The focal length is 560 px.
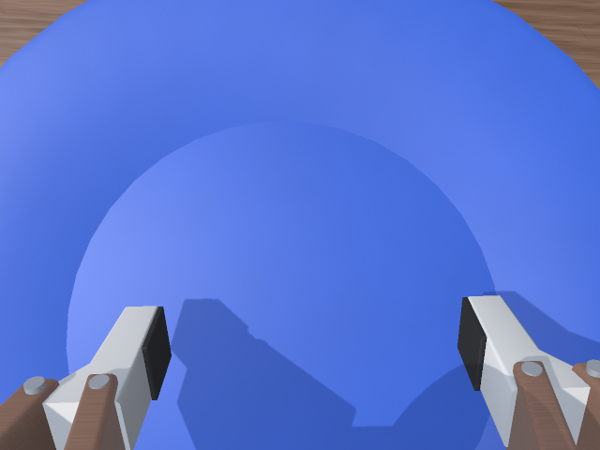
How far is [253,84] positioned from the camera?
0.184 meters

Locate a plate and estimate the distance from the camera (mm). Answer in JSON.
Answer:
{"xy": [292, 222], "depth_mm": 184}

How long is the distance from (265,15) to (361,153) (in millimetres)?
54

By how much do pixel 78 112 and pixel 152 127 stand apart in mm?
24

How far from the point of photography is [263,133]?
18.7 cm

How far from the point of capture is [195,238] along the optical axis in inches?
7.32

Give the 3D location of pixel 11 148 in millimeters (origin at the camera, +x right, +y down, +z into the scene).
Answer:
(-93, -25, 182)

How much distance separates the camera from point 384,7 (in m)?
0.175

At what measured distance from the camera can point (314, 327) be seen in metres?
0.181

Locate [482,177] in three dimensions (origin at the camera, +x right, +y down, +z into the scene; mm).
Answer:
(58, -15, 177)

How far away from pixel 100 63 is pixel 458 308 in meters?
0.139

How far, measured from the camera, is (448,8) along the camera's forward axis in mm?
172

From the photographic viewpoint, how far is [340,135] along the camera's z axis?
18.5cm

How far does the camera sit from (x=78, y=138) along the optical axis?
18.4 centimetres

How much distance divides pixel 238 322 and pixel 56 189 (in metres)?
0.074
